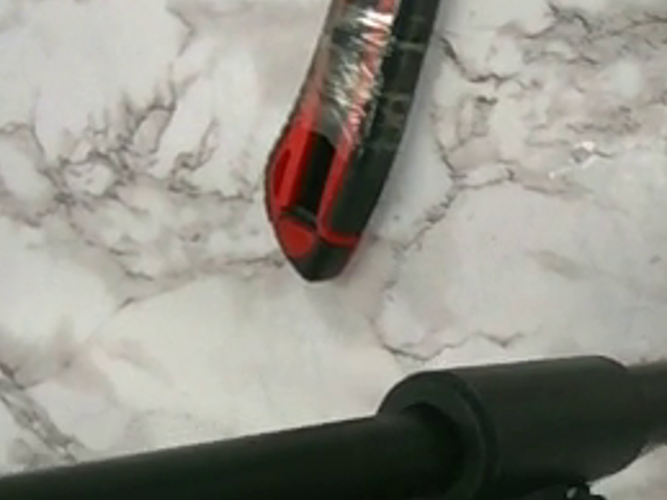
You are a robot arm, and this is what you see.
Work out how far the surface at (305, 86) is from the surface at (369, 341). Give it in centimeters. A rough figure will do. Digits only.
8

The surface at (305, 86) nearer to the lens than the surface at (124, 269)? Reply YES or NO.
YES

Hey, which is nearer the camera, the surface at (251, 423) or the surface at (47, 88)?
surface at (251, 423)

